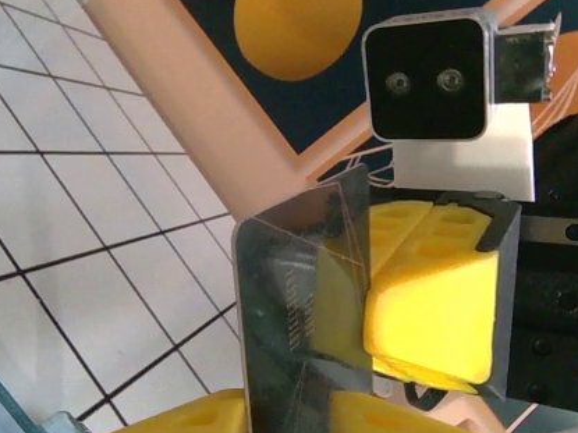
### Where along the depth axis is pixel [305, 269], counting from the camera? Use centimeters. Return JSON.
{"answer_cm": 9.8}

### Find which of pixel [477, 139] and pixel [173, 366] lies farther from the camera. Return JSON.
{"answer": "pixel [173, 366]"}

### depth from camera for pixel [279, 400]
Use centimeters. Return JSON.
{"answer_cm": 9.3}

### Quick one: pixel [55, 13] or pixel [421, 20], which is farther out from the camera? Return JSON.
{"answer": "pixel [55, 13]"}

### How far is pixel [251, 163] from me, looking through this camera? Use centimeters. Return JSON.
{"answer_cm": 77.6}

